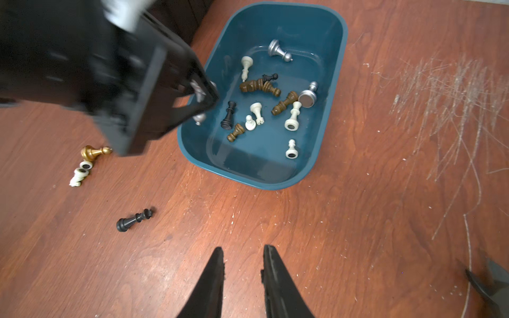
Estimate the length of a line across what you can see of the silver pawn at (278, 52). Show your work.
Physical size ≈ 3.7 cm
Edges: (270, 43), (286, 61)
Apparent size = sqrt((286 - 270)^2 + (61 - 43)^2) = 24 px
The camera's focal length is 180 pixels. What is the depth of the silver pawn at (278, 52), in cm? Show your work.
Distance from the camera = focal length * physical size / apparent size = 180 * 3.7 / 24 = 27.8 cm
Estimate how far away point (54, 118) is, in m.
0.352
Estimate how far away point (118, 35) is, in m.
0.096
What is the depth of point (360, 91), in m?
0.260
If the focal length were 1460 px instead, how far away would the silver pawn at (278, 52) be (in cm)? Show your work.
Distance from the camera = focal length * physical size / apparent size = 1460 * 3.7 / 24 = 225.1 cm
